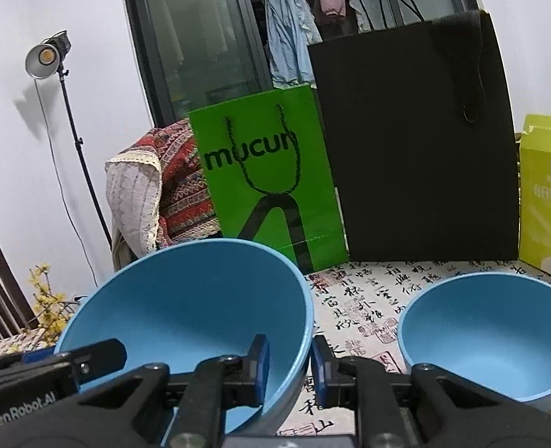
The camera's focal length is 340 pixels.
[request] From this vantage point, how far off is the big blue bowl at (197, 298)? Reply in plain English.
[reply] That's 0.21 m.
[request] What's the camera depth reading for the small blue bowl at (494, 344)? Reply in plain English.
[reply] Roughly 0.25 m from the viewpoint.
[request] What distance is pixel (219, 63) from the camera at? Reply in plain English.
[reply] Its depth is about 1.88 m.
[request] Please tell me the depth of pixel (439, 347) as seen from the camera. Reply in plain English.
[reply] Maybe 0.26 m.
